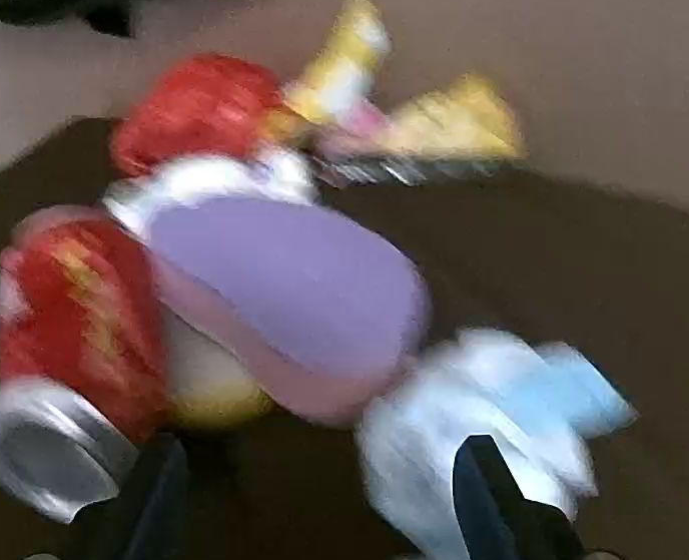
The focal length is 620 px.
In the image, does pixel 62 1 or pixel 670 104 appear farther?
pixel 62 1

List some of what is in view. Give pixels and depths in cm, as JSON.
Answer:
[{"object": "blue-and-white wrapper", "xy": [461, 403], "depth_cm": 17.0}, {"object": "lilac pouch", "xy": [303, 292], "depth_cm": 21.3}]

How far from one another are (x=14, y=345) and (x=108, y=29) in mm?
322

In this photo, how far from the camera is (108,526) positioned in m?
0.081

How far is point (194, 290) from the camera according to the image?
22.0 centimetres

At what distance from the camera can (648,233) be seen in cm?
25.4

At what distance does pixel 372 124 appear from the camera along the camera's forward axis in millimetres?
329

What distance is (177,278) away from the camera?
224mm

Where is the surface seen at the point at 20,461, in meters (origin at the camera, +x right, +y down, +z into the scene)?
(-0.109, 0.062, 0.182)

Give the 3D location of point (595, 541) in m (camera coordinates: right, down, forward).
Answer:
(0.075, 0.077, 0.160)

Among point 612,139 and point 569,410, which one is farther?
point 612,139

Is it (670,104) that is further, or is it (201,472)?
(670,104)

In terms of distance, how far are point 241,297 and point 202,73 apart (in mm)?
161

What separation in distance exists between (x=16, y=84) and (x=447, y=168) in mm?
512

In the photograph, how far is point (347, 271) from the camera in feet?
0.716

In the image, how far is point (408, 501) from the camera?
167mm

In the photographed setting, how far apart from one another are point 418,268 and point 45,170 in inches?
12.49

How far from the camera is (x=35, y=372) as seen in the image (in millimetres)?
187
